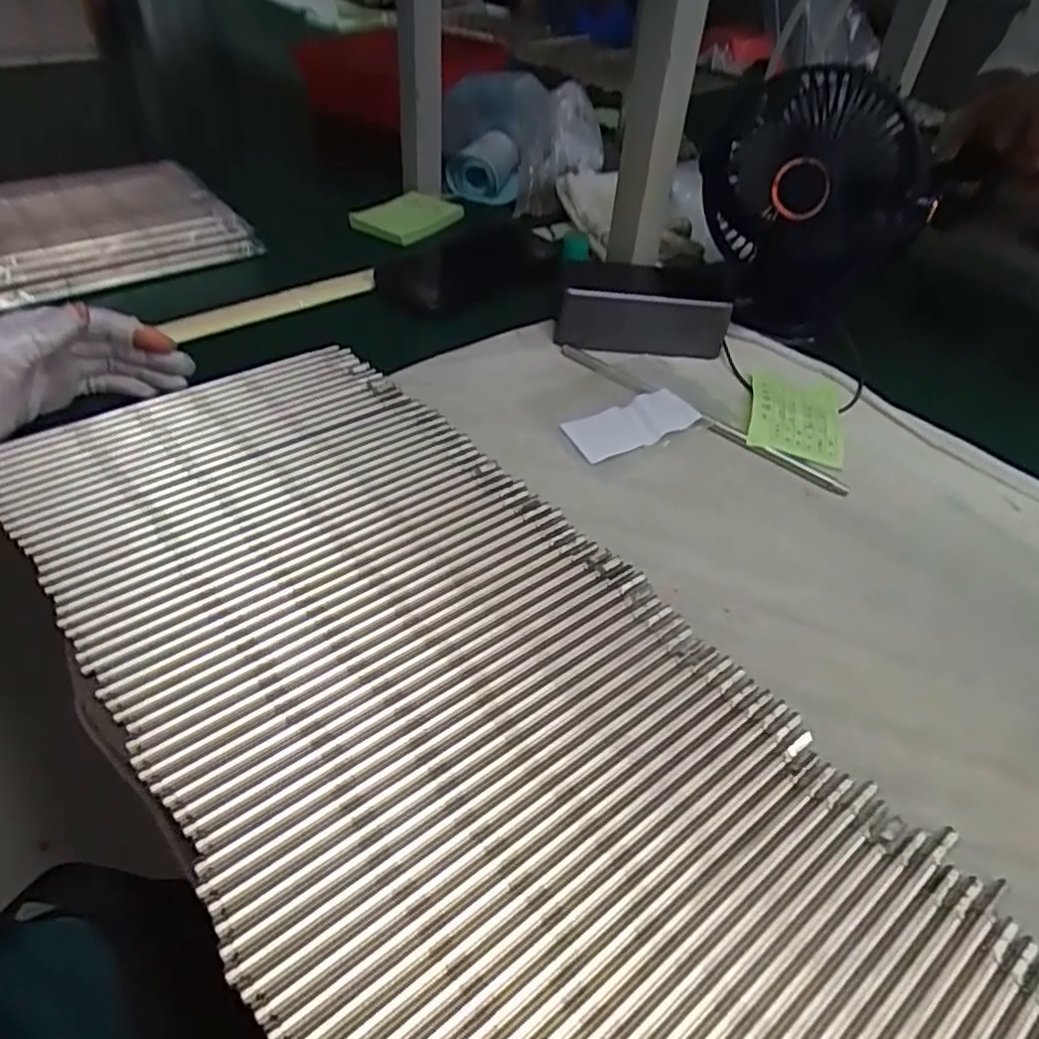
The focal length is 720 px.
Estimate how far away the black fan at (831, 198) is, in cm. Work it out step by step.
Edges: (805, 64), (805, 334)
Actual span ≈ 20.7 cm
Span in pixels = 334 - 64 = 270 px
Depth = focal length × actual span / span in pixels = 720 × 20.7 / 270 = 55.2 cm
